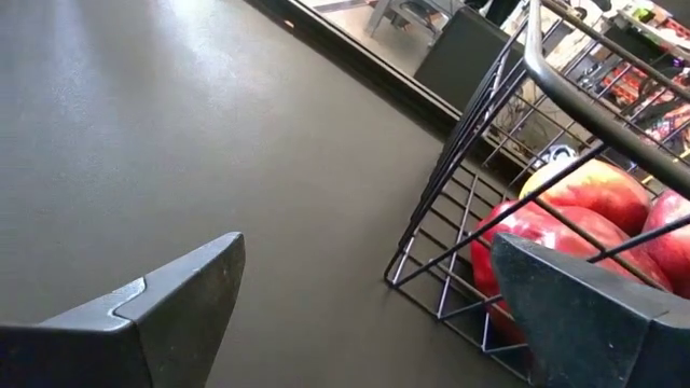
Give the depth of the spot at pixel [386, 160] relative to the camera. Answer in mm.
About 256 millimetres.

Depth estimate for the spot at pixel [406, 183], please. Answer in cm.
24.8 centimetres, roughly.

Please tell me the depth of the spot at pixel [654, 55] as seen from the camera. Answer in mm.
It's roughly 2207 millimetres from the lens.

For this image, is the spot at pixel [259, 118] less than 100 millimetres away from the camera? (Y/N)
N

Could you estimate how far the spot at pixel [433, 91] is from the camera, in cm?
The spot at pixel [433, 91] sits about 254.3 centimetres away.

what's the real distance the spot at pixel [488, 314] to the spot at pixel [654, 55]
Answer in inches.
About 115.0 inches.

